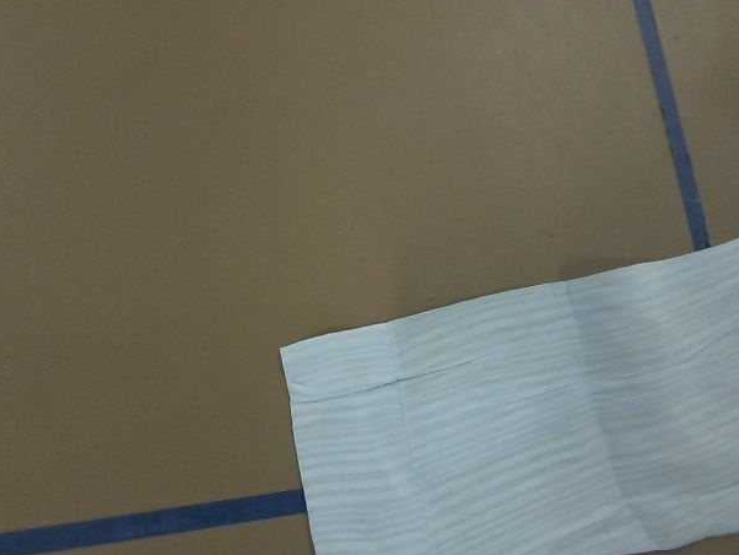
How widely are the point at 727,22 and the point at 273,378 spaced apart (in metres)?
0.315

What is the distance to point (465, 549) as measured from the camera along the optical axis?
0.786 ft

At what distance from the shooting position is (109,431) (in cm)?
23.3

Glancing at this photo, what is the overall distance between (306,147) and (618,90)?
0.167 meters

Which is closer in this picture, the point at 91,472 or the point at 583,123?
the point at 91,472

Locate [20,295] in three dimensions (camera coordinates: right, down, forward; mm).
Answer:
(-148, 8, 241)

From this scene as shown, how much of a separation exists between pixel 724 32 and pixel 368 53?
20.3 cm

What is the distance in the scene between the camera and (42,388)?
0.234m

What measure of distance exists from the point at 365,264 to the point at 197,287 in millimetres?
76

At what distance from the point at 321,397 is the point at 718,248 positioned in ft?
0.697

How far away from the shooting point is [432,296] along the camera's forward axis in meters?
0.264

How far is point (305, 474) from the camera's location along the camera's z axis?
9.40 inches

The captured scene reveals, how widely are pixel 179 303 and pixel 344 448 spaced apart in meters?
0.095

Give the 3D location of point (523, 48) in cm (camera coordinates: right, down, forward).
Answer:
(8.0, -11.9, 30.0)

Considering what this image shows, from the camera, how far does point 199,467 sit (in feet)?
0.770

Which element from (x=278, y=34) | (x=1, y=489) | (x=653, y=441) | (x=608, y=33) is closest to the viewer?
(x=1, y=489)

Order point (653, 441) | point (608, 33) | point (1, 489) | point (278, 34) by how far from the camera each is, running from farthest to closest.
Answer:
point (608, 33) > point (278, 34) > point (653, 441) > point (1, 489)

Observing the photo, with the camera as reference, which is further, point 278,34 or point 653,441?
point 278,34

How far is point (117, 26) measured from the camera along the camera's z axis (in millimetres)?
273

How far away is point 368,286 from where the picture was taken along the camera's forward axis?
0.261 m

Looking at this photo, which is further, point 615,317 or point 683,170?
point 683,170

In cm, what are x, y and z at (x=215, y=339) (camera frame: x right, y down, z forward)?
(-6.7, 2.7, 24.7)

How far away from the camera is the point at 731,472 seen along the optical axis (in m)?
0.262
